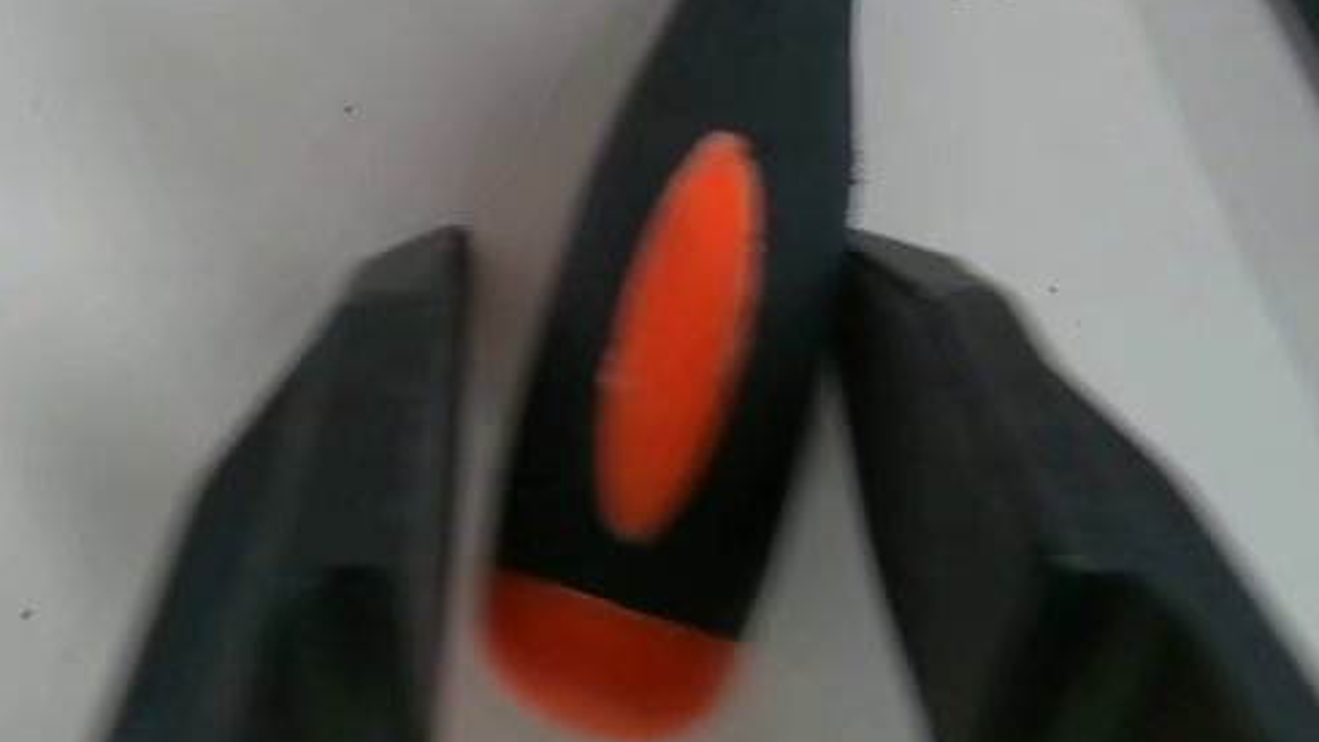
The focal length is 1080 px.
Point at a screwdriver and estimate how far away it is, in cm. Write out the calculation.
Position in the image: (689, 301)
Edge pixels: (621, 114), (849, 173)
Size in the image = sqrt((849 - 621)^2 + (173 - 114)^2) = 236 px
True size: about 2.0 cm
Depth = focal length * true size / size in the image = 1080 * 2.0 / 236 = 9.2 cm
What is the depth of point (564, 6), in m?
0.111
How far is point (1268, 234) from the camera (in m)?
0.117
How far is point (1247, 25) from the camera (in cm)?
12.6
